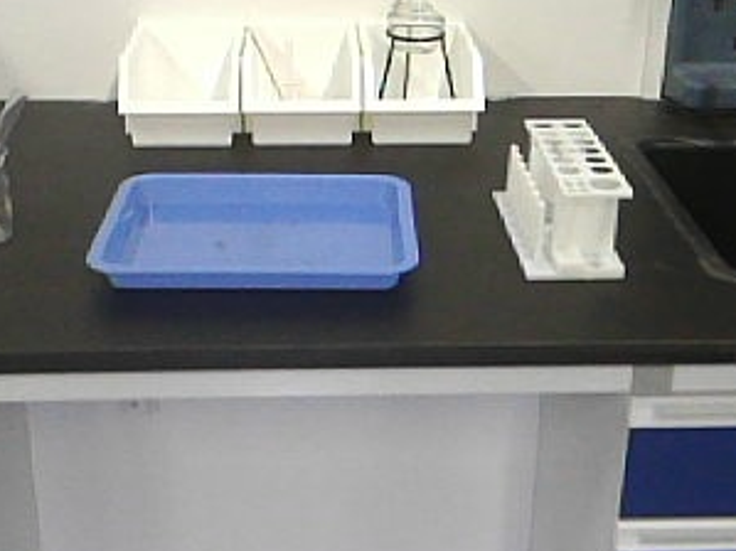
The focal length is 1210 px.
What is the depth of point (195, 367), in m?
1.139
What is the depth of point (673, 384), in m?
1.157
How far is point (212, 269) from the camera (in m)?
1.193
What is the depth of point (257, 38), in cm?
170.3
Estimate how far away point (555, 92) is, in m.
1.765
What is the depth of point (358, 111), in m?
1.561
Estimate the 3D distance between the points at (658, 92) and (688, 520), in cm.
74.1
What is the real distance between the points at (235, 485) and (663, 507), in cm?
60.8
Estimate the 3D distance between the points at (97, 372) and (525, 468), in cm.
68.0
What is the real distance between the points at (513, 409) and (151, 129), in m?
0.592
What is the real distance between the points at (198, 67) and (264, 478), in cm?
59.2
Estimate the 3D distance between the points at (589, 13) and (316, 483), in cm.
76.9
